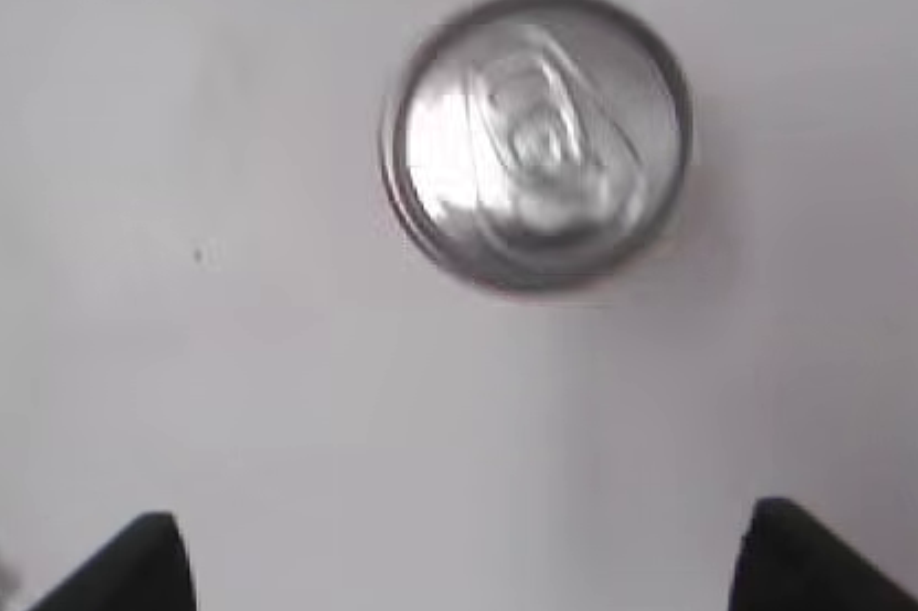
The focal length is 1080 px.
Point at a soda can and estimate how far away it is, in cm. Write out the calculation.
Position in the image: (537, 135)
Edges: (468, 282), (608, 1)
Span in pixels = √((608 - 468)² + (282 - 1)²) = 314 px
Physical span ≈ 5.5 cm
Depth = focal length × physical span / span in pixels = 1080 × 5.5 / 314 = 18.9 cm
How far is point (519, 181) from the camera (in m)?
0.185
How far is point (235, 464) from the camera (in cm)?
32.9
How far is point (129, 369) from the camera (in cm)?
32.4
